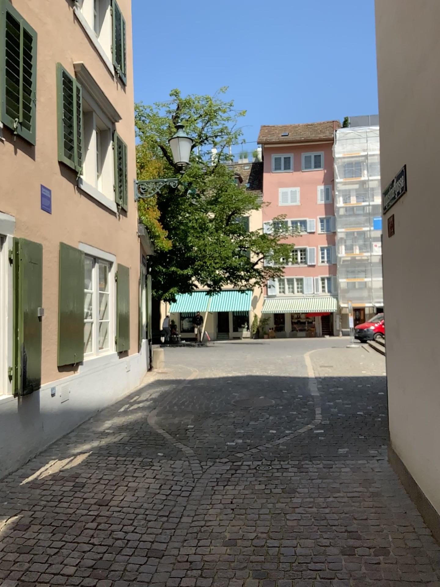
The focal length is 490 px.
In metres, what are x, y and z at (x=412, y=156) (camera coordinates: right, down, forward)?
(1.36, -0.96, 3.49)

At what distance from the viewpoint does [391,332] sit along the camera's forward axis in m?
4.03

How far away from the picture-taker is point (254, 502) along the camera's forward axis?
12.6 feet

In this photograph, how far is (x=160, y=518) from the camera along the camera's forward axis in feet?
12.0

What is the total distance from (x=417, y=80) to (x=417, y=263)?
1.28 m

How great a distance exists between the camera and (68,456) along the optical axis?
4934 mm

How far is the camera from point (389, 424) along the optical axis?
4133 mm

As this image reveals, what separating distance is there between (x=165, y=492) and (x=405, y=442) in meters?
1.98

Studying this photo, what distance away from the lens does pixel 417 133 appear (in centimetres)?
338

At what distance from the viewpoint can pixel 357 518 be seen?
3.47 metres

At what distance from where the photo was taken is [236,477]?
4.40m

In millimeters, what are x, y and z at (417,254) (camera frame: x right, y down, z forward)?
(1472, -279, 3688)

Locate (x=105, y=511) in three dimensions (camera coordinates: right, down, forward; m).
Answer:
(-0.88, 1.68, 3.76)

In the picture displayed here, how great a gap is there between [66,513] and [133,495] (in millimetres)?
555

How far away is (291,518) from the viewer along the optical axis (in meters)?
3.54
